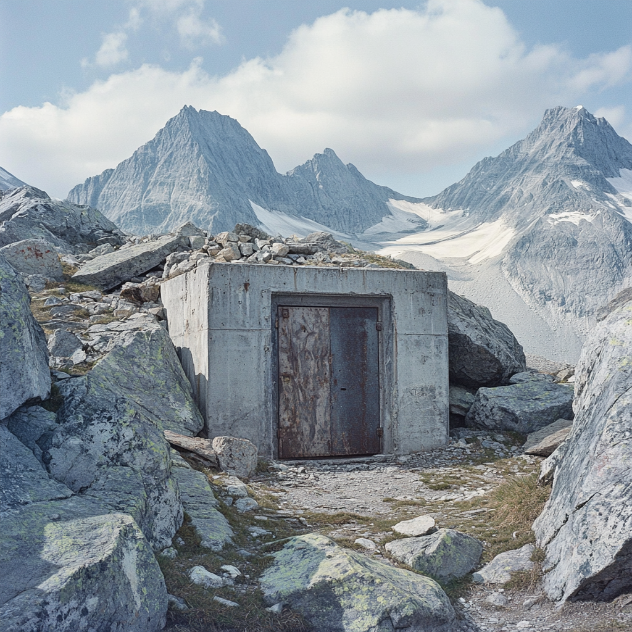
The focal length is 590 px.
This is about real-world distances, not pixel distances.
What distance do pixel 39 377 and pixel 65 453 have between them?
2.08 ft

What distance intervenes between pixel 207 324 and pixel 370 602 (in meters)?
5.25

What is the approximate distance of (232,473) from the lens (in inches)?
272

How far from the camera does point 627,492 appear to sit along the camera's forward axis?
3.79 metres

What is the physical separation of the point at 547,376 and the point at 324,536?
323 inches

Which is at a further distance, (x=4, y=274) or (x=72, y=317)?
(x=72, y=317)

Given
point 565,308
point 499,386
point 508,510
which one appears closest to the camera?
point 508,510

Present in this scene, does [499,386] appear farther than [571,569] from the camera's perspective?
Yes

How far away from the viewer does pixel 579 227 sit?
7819cm

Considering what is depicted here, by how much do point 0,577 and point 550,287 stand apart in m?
75.9

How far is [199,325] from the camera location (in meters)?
8.44

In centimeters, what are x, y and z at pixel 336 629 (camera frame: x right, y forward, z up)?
(12, 338, -179)

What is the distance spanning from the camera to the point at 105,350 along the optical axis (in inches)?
348

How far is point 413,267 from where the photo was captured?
35.2ft

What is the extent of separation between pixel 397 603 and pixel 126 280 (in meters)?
9.73

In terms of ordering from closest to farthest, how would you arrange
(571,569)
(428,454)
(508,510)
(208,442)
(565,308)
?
(571,569), (508,510), (208,442), (428,454), (565,308)

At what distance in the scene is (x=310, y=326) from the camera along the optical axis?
877cm

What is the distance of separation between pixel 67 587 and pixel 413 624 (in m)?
1.90

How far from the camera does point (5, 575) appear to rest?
2.85 meters

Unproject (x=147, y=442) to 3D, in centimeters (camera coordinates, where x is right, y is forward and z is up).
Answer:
(-132, 462, -99)

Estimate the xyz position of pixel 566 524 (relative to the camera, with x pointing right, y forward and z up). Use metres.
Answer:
(1.75, 4.15, -1.46)

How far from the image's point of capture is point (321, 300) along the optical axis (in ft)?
29.1

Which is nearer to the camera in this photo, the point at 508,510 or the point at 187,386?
the point at 508,510
